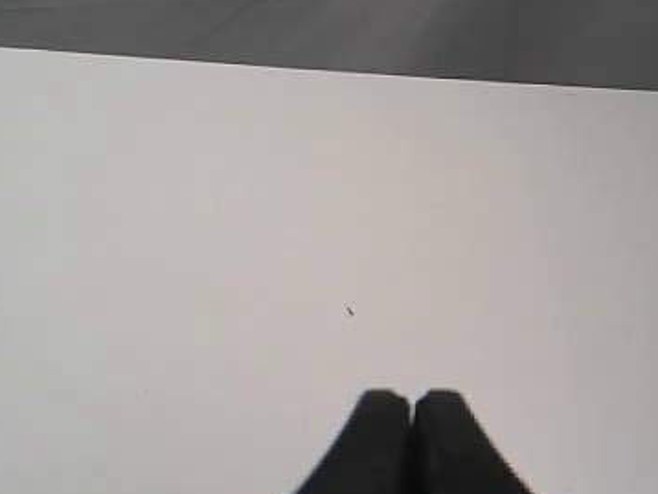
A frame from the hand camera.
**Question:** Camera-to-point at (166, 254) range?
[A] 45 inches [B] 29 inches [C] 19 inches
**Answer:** [C]

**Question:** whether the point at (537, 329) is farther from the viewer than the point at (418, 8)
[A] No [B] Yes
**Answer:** [A]

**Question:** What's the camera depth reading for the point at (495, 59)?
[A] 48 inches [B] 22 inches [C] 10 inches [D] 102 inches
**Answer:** [A]

